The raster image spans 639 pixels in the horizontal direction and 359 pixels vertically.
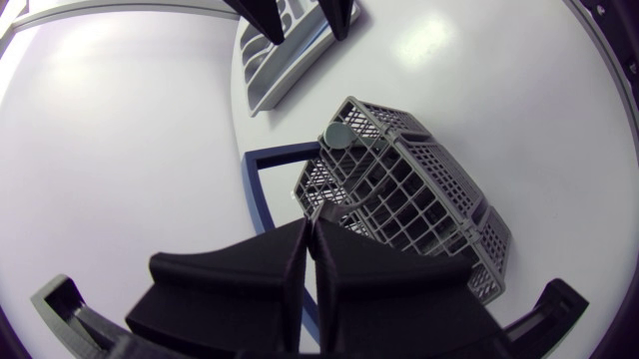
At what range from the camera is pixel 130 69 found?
63.4 cm

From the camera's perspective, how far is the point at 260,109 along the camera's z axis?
50.5cm

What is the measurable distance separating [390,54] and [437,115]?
0.114 meters

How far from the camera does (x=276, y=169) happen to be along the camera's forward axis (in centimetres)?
56.5

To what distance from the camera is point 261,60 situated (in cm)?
53.9

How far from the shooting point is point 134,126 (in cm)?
59.5

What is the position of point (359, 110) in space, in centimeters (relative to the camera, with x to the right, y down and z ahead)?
(4.5, -4.7, 19.6)

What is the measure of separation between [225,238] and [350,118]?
0.602m

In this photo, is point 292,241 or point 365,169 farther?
point 365,169

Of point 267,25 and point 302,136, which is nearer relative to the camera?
point 267,25

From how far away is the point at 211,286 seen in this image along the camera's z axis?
3.8 cm

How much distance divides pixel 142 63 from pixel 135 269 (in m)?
0.773

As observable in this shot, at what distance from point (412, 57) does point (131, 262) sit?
79.7cm

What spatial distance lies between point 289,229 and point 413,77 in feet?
0.893

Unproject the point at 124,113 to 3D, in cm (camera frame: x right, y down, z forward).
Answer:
(-65.1, -17.4, 58.2)

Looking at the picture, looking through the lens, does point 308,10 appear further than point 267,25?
Yes

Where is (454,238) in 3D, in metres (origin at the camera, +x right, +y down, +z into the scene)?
(0.107, 0.057, 0.136)

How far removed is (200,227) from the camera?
617 millimetres

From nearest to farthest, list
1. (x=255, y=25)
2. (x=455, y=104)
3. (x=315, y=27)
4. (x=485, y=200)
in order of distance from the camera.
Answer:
(x=255, y=25)
(x=485, y=200)
(x=455, y=104)
(x=315, y=27)

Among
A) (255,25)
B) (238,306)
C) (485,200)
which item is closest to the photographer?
(238,306)

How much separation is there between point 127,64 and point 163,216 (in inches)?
25.33

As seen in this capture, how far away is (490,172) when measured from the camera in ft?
0.642

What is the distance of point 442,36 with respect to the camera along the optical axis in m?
0.219
